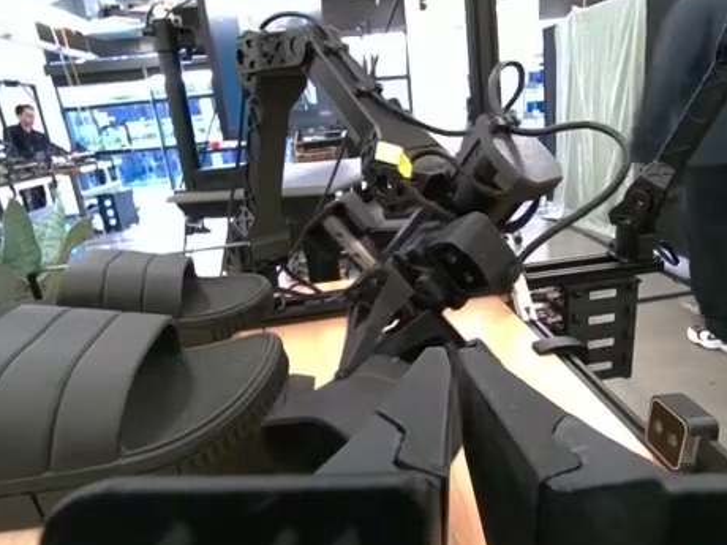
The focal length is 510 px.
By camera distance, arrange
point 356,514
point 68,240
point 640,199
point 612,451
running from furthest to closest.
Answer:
1. point 640,199
2. point 68,240
3. point 612,451
4. point 356,514

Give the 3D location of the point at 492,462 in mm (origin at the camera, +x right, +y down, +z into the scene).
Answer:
(20, 30, 79)

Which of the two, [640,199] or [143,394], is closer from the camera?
[143,394]

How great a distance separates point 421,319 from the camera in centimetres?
37.9

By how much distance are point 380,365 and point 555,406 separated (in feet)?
0.912

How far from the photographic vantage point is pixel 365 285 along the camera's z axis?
0.376 meters

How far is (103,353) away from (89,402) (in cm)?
2.4

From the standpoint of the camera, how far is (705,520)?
1.36 inches

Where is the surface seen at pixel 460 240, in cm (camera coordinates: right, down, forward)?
(6.7, -2.2, 34.8)

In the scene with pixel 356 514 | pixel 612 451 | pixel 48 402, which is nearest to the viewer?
pixel 356 514

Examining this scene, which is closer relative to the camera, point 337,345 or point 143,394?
point 143,394

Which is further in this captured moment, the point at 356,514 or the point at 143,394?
the point at 143,394

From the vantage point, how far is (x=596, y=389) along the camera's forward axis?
0.533 meters

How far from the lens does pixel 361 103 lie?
1.673 ft

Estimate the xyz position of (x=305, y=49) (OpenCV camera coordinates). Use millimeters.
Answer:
(-60, -235, 545)

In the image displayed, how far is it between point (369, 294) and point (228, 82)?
37.44 inches

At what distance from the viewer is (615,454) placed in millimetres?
60

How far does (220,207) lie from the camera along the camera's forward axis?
1305mm

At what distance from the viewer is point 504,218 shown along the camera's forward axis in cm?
40.5

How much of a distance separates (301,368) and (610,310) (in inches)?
21.38

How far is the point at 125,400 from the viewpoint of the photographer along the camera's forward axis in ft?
0.628

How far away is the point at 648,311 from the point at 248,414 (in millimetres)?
3346

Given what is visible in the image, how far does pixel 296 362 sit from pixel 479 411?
0.612 metres
